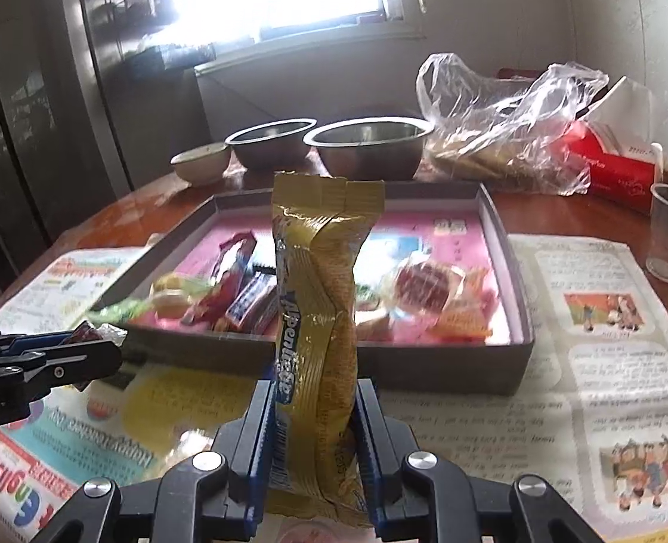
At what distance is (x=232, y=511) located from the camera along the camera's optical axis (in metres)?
0.063

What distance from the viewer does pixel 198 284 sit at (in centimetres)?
24.0

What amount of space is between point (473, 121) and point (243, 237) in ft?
0.983

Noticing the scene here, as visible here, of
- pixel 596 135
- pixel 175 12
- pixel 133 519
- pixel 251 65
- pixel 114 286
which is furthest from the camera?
pixel 251 65

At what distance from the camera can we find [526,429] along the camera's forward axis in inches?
6.21

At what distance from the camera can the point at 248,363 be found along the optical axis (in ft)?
0.674

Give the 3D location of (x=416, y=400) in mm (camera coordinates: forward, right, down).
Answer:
(187, 45, 69)

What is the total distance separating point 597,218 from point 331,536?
0.405m

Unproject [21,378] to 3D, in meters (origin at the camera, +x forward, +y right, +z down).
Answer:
(0.092, -0.112, 0.036)

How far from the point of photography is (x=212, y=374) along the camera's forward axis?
221 millimetres

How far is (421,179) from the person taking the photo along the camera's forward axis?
18.78 inches

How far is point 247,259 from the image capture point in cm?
30.1

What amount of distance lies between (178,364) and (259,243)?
6.13 inches

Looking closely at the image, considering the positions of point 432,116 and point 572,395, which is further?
point 432,116

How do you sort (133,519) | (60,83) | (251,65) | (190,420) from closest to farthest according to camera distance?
(133,519) → (190,420) → (60,83) → (251,65)

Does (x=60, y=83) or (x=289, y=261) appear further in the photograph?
(x=60, y=83)

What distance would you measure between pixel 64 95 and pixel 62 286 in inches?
30.50

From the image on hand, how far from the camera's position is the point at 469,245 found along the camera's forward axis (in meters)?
0.296

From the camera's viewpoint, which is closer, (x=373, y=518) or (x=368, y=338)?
(x=373, y=518)

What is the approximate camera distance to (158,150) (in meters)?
1.096

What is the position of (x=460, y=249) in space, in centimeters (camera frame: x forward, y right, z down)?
(29.3, 10.5, -1.9)

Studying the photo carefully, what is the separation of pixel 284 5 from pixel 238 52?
0.914 feet

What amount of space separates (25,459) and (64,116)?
1036 mm
